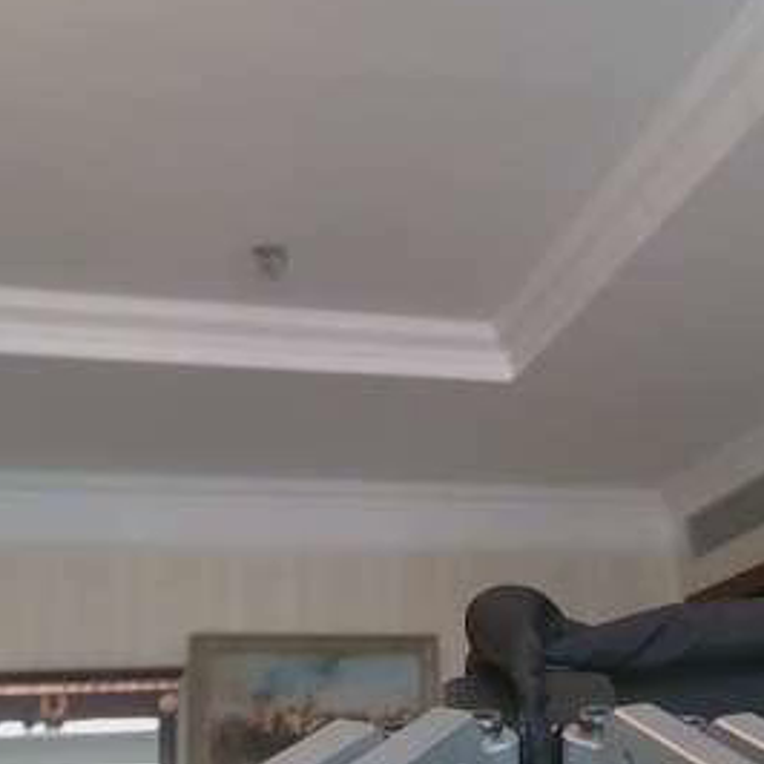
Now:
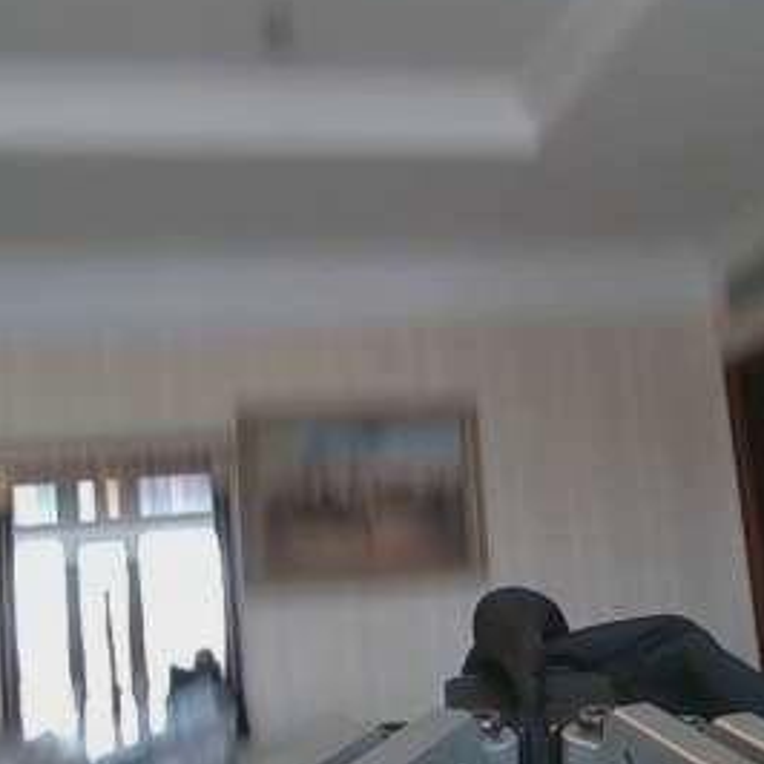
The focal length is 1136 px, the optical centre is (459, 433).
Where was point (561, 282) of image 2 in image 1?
[525, 519]
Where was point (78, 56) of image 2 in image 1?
[67, 277]
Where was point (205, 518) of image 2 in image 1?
[147, 752]
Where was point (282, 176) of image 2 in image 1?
[257, 403]
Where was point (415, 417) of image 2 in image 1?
[374, 652]
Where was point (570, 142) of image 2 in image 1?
[544, 380]
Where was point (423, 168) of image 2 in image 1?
[398, 400]
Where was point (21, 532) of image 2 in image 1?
out of view
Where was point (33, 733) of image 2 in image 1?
out of view
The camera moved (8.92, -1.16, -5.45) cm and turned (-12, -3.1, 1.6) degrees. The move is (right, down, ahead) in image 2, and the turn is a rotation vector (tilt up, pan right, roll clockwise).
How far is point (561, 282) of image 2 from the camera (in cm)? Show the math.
Same point in image 1: (525, 519)
Lens distortion: small
Corrected for the turn = (525, 519) rotated by (12, 3.1, -1.6) degrees = (587, 277)
Parallax in x = 587 − 561 = 26 px
Pixels from centre = 587 − 459 = 128 px
Depth = (focal length × move right − pixels from centre × move ahead) ÷ parallax = (1136 × 8.92 − 128 × (-5.45)) ÷ 26 = (10133.12 − (-697.6)) ÷ 26 = 10830.72 ÷ 26 = 416.6 cm
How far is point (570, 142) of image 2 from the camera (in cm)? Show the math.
Same point in image 1: (544, 380)
Lens distortion: small
Corrected for the turn = (544, 380) rotated by (12, 3.1, -1.6) degrees = (605, 131)
Parallax in x = 605 − 570 = 35 px
Pixels from centre = 605 − 459 = 146 px
Depth = (focal length × move right − pixels from centre × move ahead) ÷ parallax = (1136 × 8.92 − 146 × (-5.45)) ÷ 35 = (10133.12 − (-795.7)) ÷ 35 = 10928.82 ÷ 35 = 312.3 cm
